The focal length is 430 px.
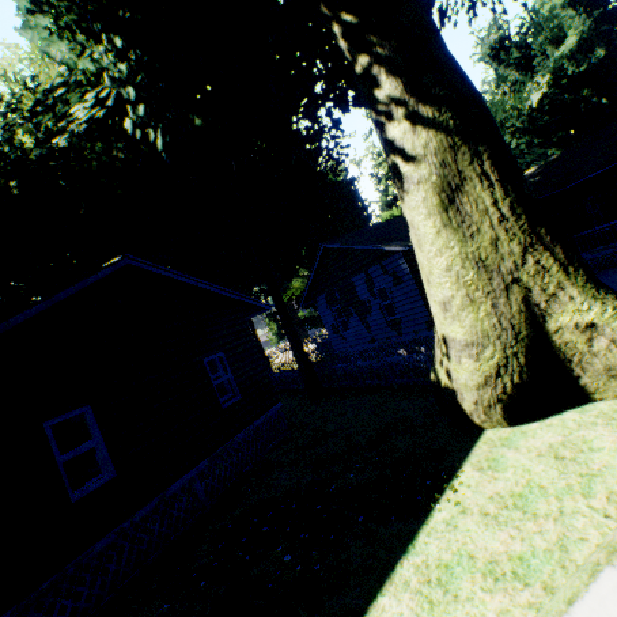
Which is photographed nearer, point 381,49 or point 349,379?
point 381,49

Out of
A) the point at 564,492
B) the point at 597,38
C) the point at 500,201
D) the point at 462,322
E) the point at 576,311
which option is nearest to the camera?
the point at 564,492

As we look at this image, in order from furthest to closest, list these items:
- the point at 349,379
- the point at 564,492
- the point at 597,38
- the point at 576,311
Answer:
the point at 597,38, the point at 349,379, the point at 576,311, the point at 564,492

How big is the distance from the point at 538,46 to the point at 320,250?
1590 inches

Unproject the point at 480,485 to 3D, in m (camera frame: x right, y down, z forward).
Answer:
(2.65, 2.67, 6.65)

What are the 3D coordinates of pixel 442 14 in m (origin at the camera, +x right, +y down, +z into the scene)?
(6.67, -14.69, 20.07)

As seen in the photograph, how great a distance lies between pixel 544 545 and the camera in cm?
485

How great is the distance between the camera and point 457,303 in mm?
8488

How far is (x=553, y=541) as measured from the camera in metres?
4.84

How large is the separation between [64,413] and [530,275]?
9.45m

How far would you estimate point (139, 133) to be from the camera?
39.4 ft

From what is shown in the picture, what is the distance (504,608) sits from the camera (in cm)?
433

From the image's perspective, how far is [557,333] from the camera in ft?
24.9

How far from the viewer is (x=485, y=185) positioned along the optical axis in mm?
8057

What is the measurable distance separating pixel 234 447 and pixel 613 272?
17.5m

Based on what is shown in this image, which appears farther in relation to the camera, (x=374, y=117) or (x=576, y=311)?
(x=374, y=117)

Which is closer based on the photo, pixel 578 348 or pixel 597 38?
pixel 578 348

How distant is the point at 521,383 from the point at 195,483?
818 cm

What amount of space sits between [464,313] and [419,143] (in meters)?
3.59

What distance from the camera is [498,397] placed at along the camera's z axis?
8007 mm

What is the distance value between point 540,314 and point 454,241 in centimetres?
211

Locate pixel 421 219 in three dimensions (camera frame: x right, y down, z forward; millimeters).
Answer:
(2400, -1901, 8829)

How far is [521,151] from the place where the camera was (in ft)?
167
